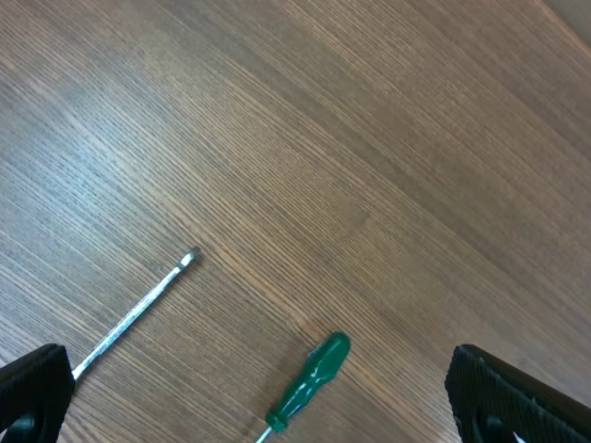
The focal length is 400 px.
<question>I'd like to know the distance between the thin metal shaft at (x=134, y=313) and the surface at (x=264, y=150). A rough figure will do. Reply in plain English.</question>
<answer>Straight-line distance, the thin metal shaft at (x=134, y=313) to the surface at (x=264, y=150): 14 centimetres.</answer>
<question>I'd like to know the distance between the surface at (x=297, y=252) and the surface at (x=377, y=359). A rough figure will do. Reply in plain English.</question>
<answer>Straight-line distance, the surface at (x=297, y=252) to the surface at (x=377, y=359): 9 centimetres.</answer>
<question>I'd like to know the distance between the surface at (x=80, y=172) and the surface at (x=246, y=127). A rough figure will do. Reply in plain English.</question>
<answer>Straight-line distance, the surface at (x=80, y=172) to the surface at (x=246, y=127): 12 centimetres.</answer>
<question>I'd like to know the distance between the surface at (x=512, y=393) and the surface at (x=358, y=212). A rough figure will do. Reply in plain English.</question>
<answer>Straight-line distance, the surface at (x=512, y=393) to the surface at (x=358, y=212): 23 centimetres.</answer>
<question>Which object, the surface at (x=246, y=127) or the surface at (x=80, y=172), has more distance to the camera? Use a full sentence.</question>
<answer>When the surface at (x=246, y=127) and the surface at (x=80, y=172) are compared by camera distance, the farther is the surface at (x=246, y=127).</answer>
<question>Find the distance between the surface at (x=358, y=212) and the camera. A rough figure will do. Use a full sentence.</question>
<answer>From the viewpoint of this photo, the surface at (x=358, y=212) is 30 centimetres away.</answer>
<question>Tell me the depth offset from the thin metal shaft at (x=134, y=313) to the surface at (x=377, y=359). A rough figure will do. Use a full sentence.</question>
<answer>How much farther the surface at (x=377, y=359) is than the thin metal shaft at (x=134, y=313) from the camera: 4 centimetres.</answer>
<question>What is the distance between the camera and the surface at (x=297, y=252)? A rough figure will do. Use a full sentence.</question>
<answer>The surface at (x=297, y=252) has a depth from the camera of 28 centimetres.</answer>
